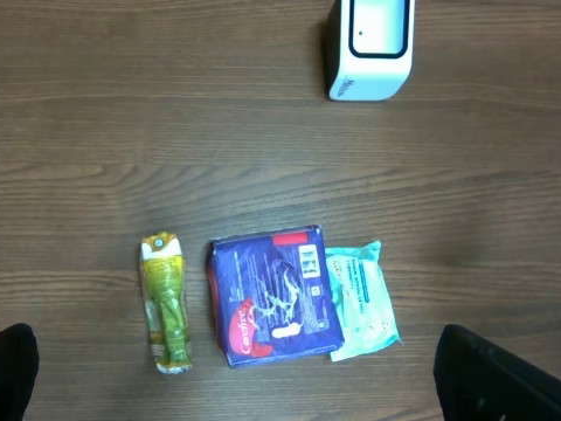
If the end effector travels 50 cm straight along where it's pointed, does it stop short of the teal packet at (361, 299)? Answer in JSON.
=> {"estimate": false}
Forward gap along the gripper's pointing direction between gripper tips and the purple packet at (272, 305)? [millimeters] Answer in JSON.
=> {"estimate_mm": 227}
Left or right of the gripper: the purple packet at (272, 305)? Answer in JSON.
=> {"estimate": "right"}
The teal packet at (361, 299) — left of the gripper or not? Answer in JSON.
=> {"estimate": false}
